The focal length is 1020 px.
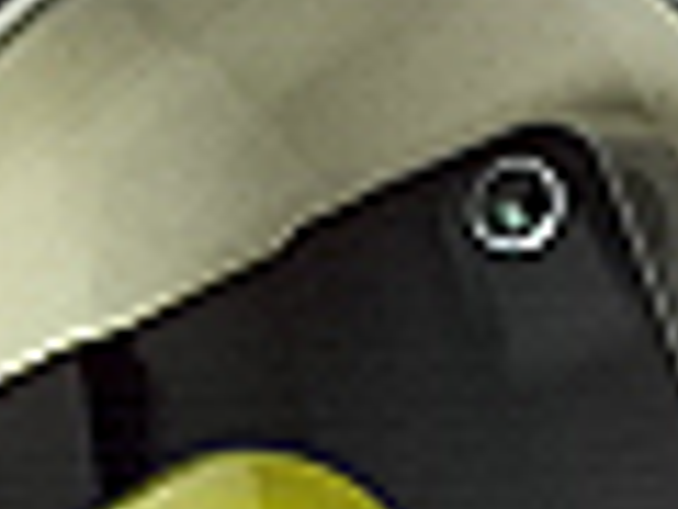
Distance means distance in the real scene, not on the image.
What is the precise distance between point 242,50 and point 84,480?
50.3cm

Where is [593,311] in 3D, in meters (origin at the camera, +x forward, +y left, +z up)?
(0.562, -0.139, -0.031)

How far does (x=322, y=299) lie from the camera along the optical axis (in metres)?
0.658

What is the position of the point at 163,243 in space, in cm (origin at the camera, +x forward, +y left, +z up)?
(109.3, 18.8, 1.2)

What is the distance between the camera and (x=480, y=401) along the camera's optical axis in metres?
0.585

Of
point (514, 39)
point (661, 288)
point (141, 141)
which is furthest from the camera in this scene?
point (141, 141)

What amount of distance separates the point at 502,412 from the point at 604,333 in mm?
72

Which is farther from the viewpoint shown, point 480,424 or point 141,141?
point 141,141

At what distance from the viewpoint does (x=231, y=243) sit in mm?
1047

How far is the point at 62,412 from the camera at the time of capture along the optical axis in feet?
2.542

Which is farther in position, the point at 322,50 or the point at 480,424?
the point at 322,50

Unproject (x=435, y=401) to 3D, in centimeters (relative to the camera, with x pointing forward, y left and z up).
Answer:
(60.0, -5.6, -8.7)

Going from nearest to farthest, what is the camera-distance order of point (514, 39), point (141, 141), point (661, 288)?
1. point (661, 288)
2. point (514, 39)
3. point (141, 141)

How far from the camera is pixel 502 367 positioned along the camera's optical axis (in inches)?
22.97

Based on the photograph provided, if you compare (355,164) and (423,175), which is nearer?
(423,175)

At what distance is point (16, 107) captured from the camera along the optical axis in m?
1.234

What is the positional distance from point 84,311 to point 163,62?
29.1cm

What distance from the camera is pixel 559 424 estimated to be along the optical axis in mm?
559

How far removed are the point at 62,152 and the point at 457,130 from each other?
0.499m

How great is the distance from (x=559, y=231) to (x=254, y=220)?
502mm

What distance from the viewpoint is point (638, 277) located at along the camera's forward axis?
21.79 inches

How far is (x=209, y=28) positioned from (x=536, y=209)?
604mm

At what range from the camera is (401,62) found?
3.187 feet
